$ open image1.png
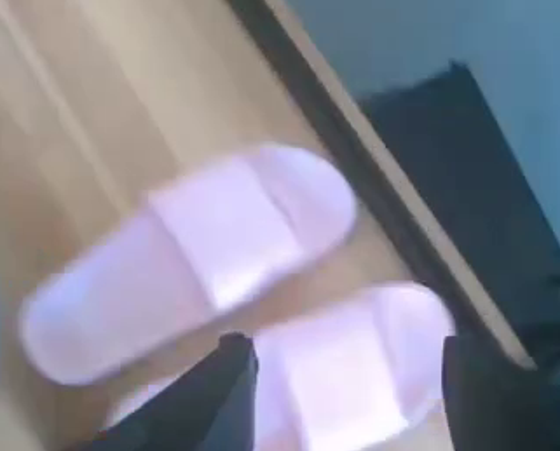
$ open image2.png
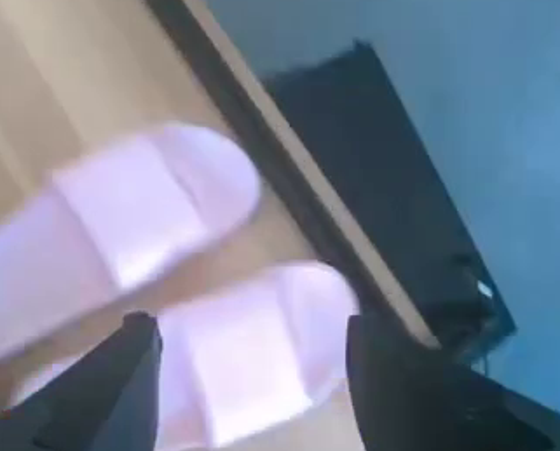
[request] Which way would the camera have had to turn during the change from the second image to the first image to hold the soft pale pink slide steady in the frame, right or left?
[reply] right
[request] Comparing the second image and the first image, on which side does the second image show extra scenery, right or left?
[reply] right
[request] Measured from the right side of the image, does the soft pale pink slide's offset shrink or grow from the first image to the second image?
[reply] grow
